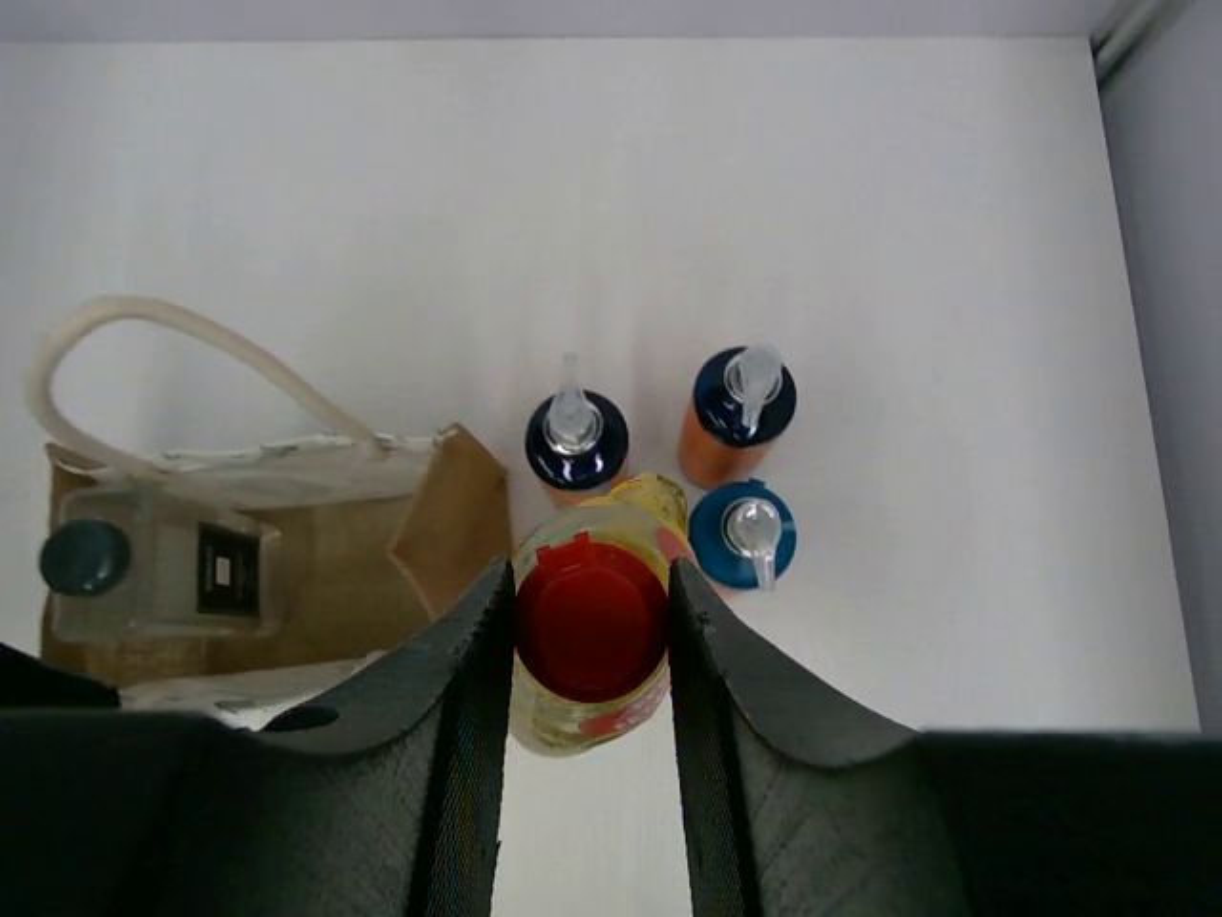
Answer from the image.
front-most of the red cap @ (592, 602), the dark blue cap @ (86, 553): the red cap
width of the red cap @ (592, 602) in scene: 2.7cm
